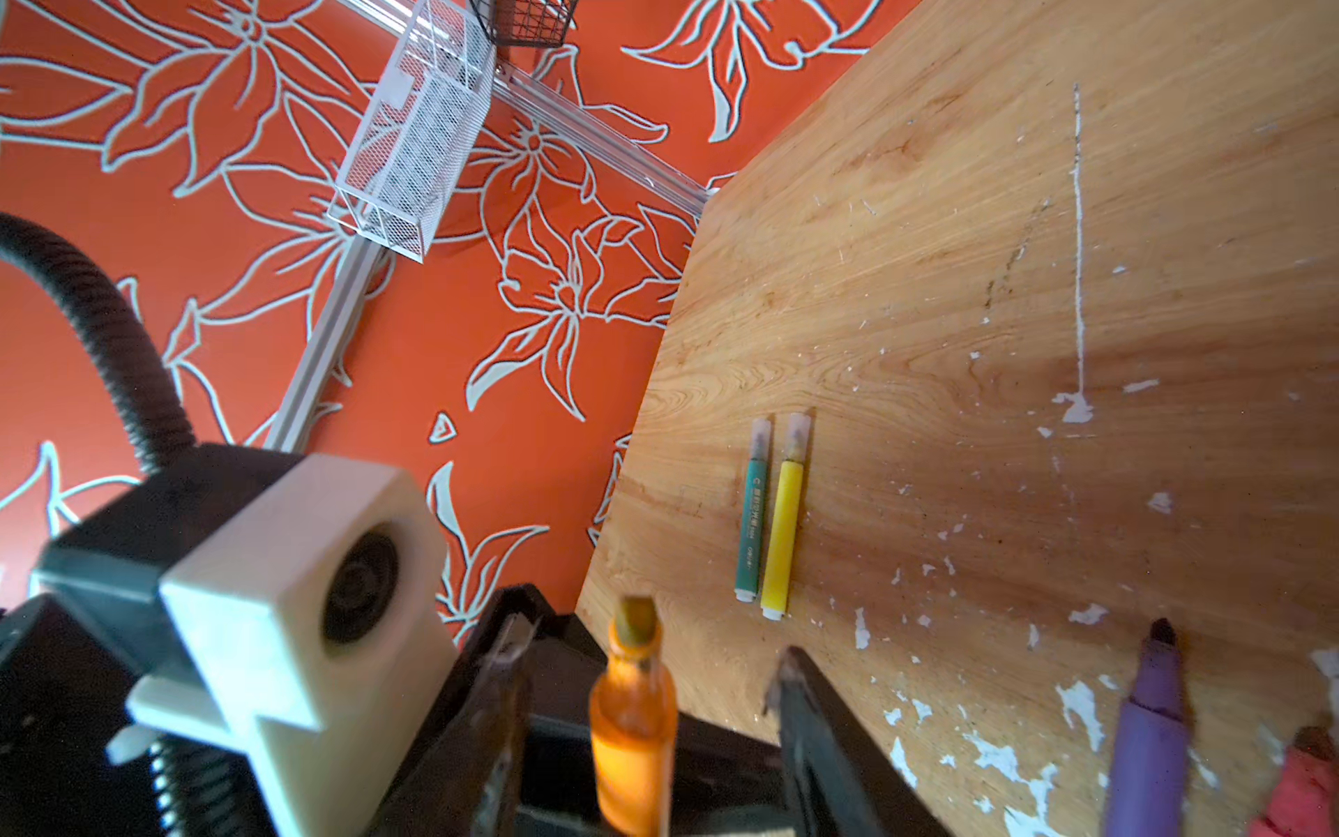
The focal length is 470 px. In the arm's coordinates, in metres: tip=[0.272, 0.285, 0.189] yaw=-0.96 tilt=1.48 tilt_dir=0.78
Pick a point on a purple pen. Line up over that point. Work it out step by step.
Purple pen: at (1146, 789)
Where the gripper would land: (648, 672)
Error right in the picture ~ 0.007 m
Error up in the picture ~ -0.001 m
Picture right, in the arm's axes = (cos(yaw), sin(yaw)) = (cos(-0.96), sin(-0.96)) = (0.574, -0.819)
Picture up, in the arm's axes = (-sin(yaw), cos(yaw)) = (0.819, 0.574)
Move = error right * picture right + error up * picture up = 0.007 * (0.574, -0.819) + (-0.001) * (0.819, 0.574) = (0.003, -0.006) m
Goal = tip + move = (0.272, 0.285) + (0.003, -0.006) = (0.275, 0.279) m
Distance to move = sqrt(0.003**2 + (-0.006)**2) = 0.007 m
Already lined up (within 0.02 m)? 0.007 < 0.02, so yes
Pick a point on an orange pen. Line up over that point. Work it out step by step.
Orange pen: at (634, 704)
Where the gripper would land: (648, 672)
Error right in the picture ~ 0.010 m, ignoring height (the point only appears left of the landing spot because of the viewpoint)
Error up in the picture ~ -0.010 m
Picture right, in the arm's axes = (cos(yaw), sin(yaw)) = (cos(-0.96), sin(-0.96)) = (0.574, -0.819)
Picture up, in the arm's axes = (-sin(yaw), cos(yaw)) = (0.819, 0.574)
Move = error right * picture right + error up * picture up = 0.010 * (0.574, -0.819) + (-0.010) * (0.819, 0.574) = (-0.002, -0.014) m
Goal = tip + move = (0.272, 0.285) + (-0.002, -0.014) = (0.270, 0.271) m
Distance to move = sqrt((-0.002)**2 + (-0.014)**2) = 0.014 m
Already lined up (within 0.02 m)? 0.014 < 0.02, so yes
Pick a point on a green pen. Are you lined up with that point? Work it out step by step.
Green pen: at (755, 483)
Where the gripper would land: (648, 672)
Error right in the picture ~ -0.114 m, ignoring height (the point only appears right of the landing spot because of the viewpoint)
Error up in the picture ~ 0.213 m
Picture right, in the arm's axes = (cos(yaw), sin(yaw)) = (cos(-0.96), sin(-0.96)) = (0.574, -0.819)
Picture up, in the arm's axes = (-sin(yaw), cos(yaw)) = (0.819, 0.574)
Move = error right * picture right + error up * picture up = -0.114 * (0.574, -0.819) + 0.213 * (0.819, 0.574) = (0.109, 0.216) m
Goal = tip + move = (0.272, 0.285) + (0.109, 0.216) = (0.381, 0.501) m
Distance to move = sqrt(0.109**2 + 0.216**2) = 0.242 m
Lined up (within 0.02 m)? 0.242 >= 0.02, so no
